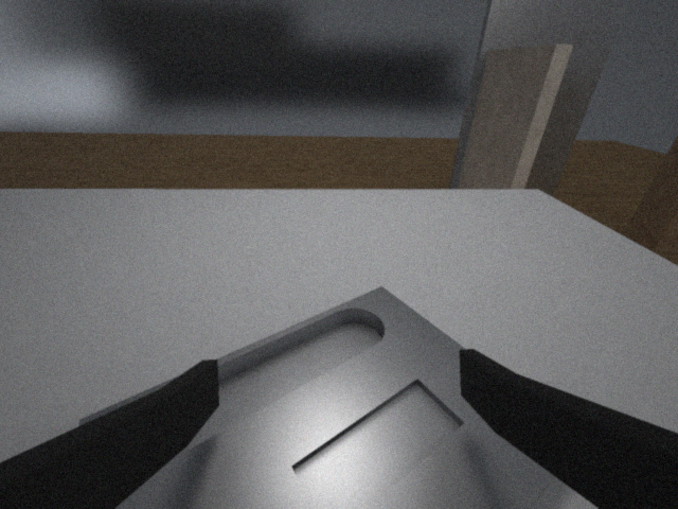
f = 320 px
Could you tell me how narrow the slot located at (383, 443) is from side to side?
3 cm.
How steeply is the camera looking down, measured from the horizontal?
31 degrees.
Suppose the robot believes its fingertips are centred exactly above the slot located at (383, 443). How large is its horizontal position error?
2 cm.
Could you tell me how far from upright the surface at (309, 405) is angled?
90 degrees.
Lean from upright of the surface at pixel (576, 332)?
90 degrees.
